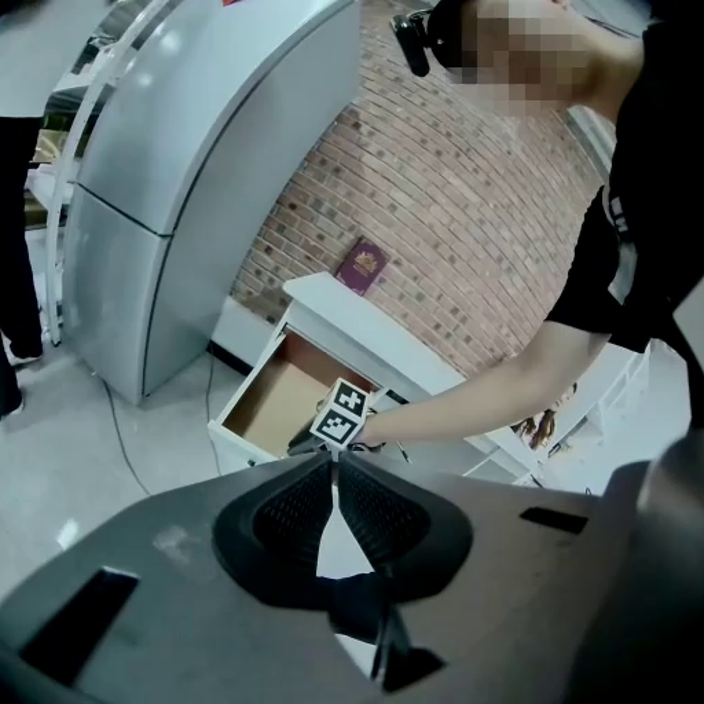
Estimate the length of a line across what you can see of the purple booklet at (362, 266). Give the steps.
Actual span ≈ 16.4 cm
Edges: (346, 254), (377, 277)
Span in the image = √((377 - 346)² + (277 - 254)²) = 39 px
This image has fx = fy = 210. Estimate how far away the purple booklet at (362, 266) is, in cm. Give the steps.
Distance = focal length · actual span / span in the image = 210 · 16.4 / 39 = 88.3 cm
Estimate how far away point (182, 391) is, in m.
0.824
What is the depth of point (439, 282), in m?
0.874
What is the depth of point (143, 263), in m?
0.369
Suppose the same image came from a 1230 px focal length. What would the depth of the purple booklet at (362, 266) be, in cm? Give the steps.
Distance = focal length · actual span / span in the image = 1230 · 16.4 / 39 = 517.2 cm
